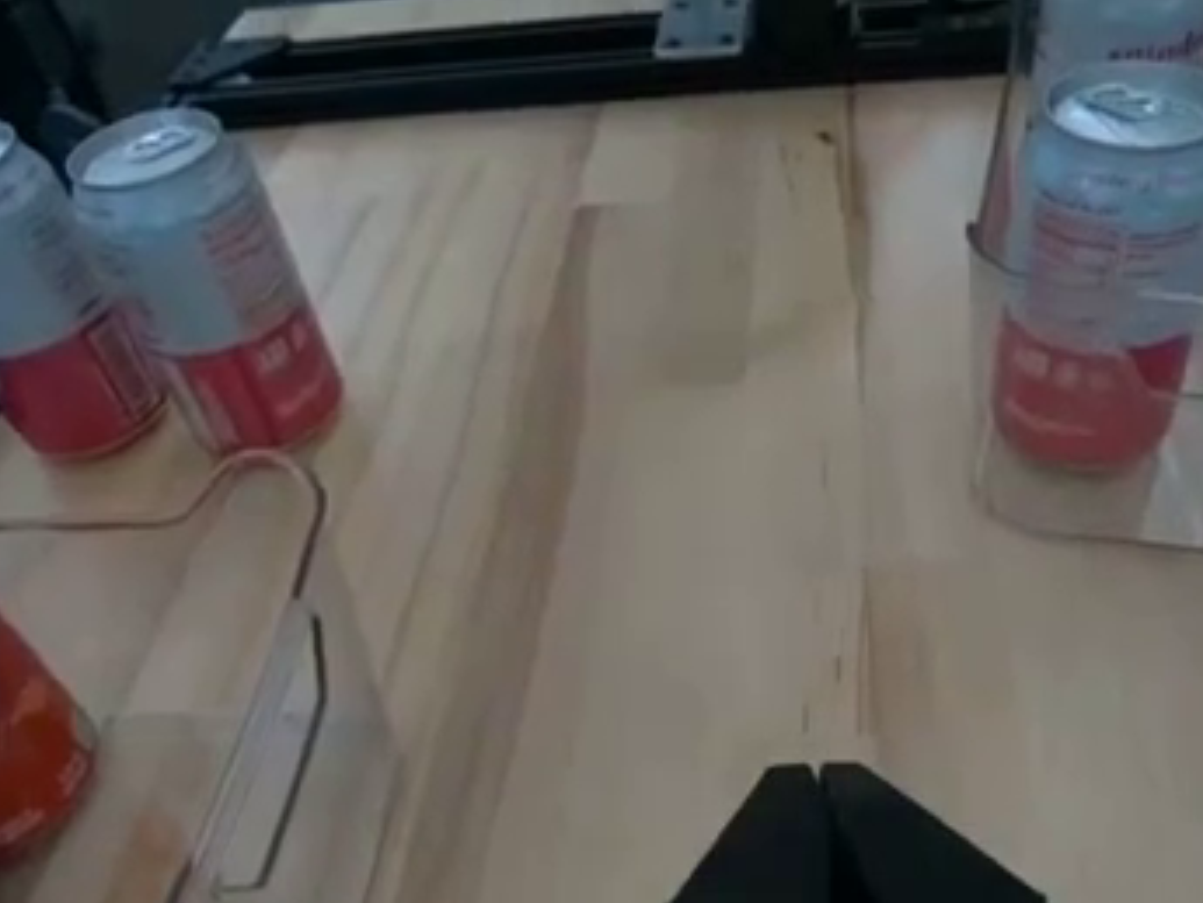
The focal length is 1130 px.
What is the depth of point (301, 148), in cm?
65.4
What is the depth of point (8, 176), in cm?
40.3
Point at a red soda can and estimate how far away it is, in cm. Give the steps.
Pixel: (1128, 176)
Opposite edges: (1066, 463), (1153, 65)
Size in the image = sqrt((1153 - 1066)^2 + (463 - 65)^2) = 407 px
Actual size: about 12.5 cm
Depth = focal length * actual size / size in the image = 1130 * 12.5 / 407 = 34.7 cm
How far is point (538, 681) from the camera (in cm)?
37.9
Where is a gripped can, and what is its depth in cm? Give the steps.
Pixel: (169, 190)
Opposite edges: (136, 318), (283, 245)
Size in the image = sqrt((283 - 136)^2 + (318 - 245)^2) = 164 px
Actual size: about 5.9 cm
Depth = focal length * actual size / size in the image = 1130 * 5.9 / 164 = 40.7 cm
